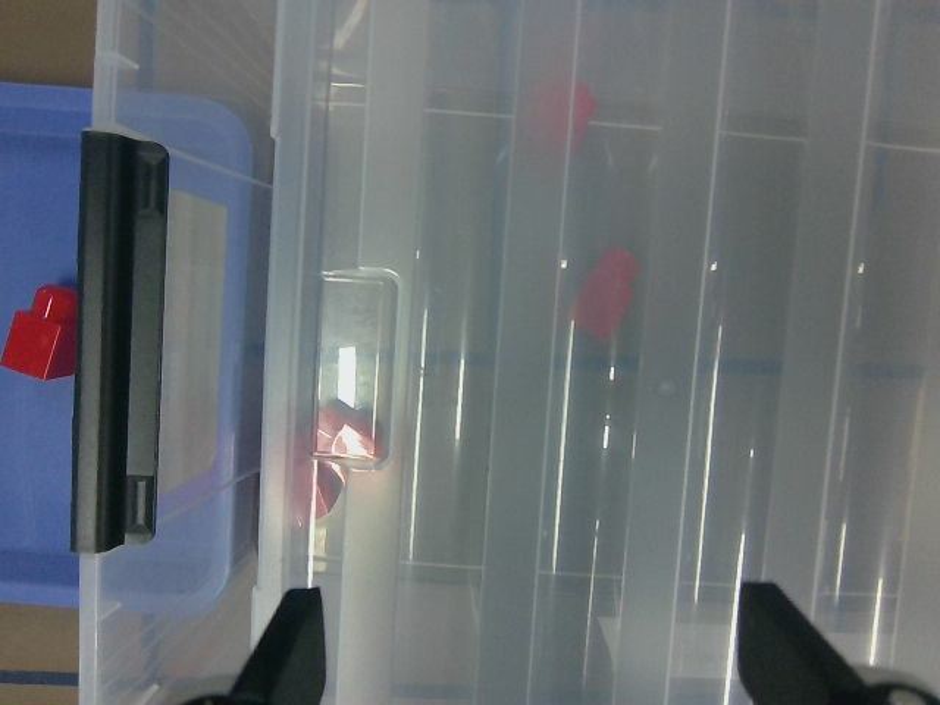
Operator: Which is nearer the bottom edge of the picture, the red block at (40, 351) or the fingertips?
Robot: The fingertips
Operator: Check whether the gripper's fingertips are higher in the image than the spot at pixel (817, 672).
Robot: Yes
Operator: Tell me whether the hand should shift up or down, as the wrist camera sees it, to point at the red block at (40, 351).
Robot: Up
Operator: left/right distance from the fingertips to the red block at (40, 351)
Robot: Left: 29.1 centimeters
